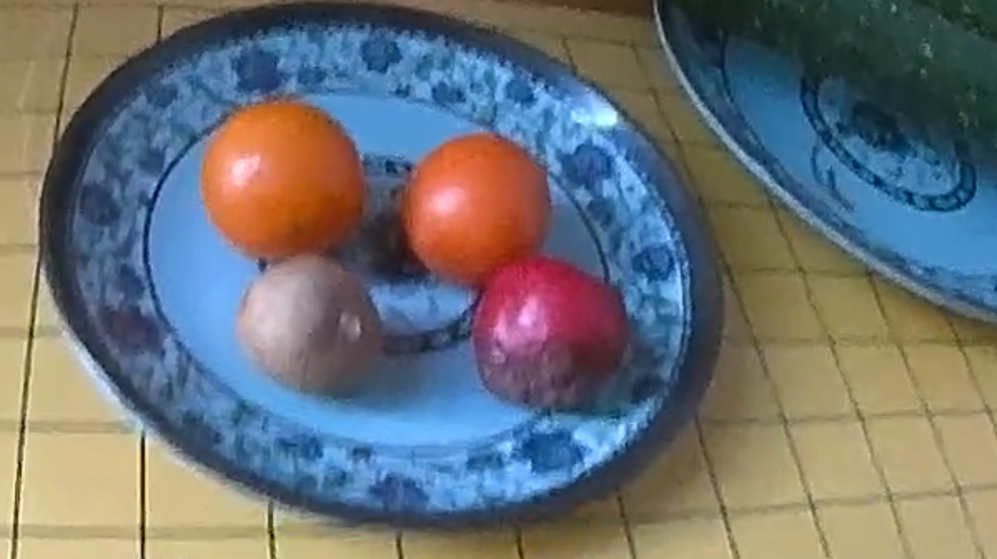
<question>Which is longer when measured in real life, the dark red fruit @ (551, 333) or the blue-patterned plate @ (148, 366)?</question>
<answer>blue-patterned plate</answer>
<question>To get the brown fruit @ (310, 325) to the horizontal middle of the wrist-camera image, which way does it need to be moved sideways?</question>
<answer>right</answer>
<question>With the gripper camera fixed, should the blue-patterned plate @ (148, 366) be shifted right or left to centre it horizontally?</question>
<answer>right</answer>
<question>From the camera's view, to reach the dark red fruit @ (551, 333), which way must the blue-patterned plate @ (148, 366) travel horizontally?</question>
<answer>right</answer>
